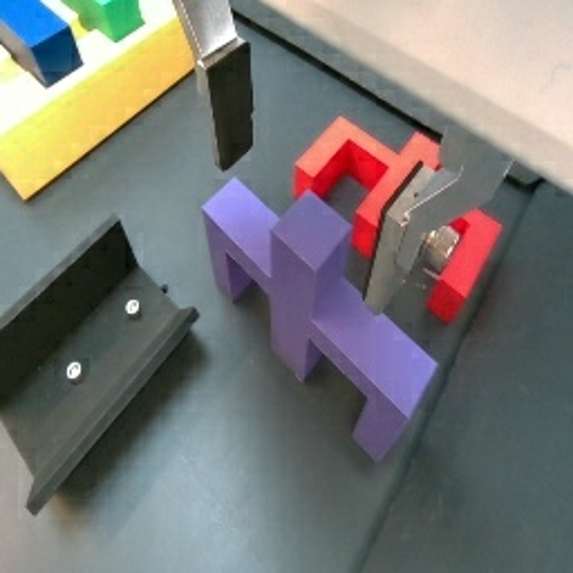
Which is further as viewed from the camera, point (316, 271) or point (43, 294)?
point (43, 294)

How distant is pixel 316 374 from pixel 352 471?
2.12 inches

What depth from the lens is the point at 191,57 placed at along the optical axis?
1.305 feet

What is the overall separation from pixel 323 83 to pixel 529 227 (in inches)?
9.35

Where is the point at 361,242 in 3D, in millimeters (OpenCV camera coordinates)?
(68, -27, 293)

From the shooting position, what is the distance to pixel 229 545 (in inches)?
8.13

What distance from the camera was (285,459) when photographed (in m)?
0.227

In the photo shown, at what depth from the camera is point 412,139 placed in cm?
31.3

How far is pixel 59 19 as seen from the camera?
305 millimetres

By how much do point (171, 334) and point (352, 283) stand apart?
14.6cm

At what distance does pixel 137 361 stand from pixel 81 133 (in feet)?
0.650

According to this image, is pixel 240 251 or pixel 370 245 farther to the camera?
pixel 370 245

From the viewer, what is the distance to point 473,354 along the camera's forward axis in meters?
0.241

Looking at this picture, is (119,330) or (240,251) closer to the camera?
(240,251)

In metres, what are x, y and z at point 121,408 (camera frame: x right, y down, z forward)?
(-0.094, 0.055, 0.206)

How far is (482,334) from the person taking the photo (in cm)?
24.8

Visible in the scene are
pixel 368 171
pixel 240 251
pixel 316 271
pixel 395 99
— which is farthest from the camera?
pixel 395 99

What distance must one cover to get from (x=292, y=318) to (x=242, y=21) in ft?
1.237

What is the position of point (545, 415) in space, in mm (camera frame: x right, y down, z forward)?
(144, 53, 188)

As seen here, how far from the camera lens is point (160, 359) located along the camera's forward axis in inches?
8.60

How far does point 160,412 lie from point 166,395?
0.033 ft

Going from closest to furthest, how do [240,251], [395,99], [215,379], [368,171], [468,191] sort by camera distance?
[468,191] < [240,251] < [215,379] < [368,171] < [395,99]

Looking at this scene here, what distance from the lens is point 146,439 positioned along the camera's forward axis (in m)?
0.232
